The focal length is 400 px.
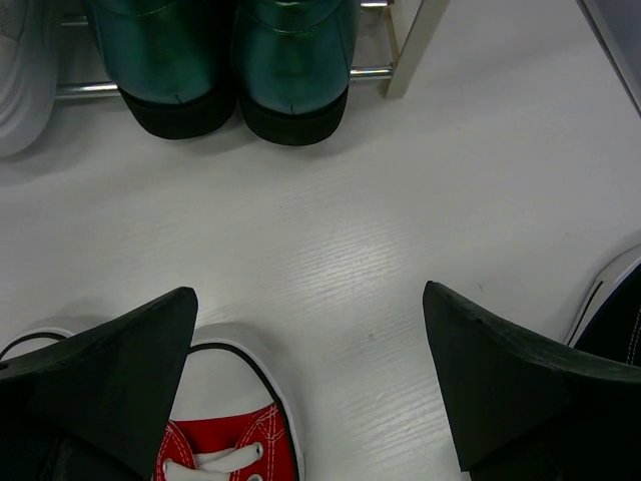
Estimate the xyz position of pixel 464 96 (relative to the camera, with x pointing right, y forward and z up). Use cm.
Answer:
(11.6, 32.3, 12.0)

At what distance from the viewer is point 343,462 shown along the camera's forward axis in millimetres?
262

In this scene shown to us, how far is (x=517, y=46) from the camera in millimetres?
336

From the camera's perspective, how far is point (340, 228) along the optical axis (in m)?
0.29

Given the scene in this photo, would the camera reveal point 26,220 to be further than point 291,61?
Yes

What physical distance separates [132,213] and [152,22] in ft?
0.46

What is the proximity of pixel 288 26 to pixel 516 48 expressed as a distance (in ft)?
0.81

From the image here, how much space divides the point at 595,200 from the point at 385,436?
24.6 centimetres

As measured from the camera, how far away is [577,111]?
0.33 m

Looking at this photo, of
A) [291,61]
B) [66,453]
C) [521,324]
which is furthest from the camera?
[521,324]

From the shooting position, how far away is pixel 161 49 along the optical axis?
0.653 feet

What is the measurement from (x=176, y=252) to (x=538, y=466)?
0.26 metres

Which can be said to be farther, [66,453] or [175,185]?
[175,185]

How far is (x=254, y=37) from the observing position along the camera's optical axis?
0.20m

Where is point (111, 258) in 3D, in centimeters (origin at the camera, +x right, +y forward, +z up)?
(-14.9, 27.7, -1.0)

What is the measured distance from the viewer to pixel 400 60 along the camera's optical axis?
0.28 metres

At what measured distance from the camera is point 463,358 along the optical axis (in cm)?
10.7

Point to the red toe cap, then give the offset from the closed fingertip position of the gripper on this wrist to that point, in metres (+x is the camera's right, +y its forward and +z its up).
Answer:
[225, 402], offset (-0.050, 0.075, -0.071)
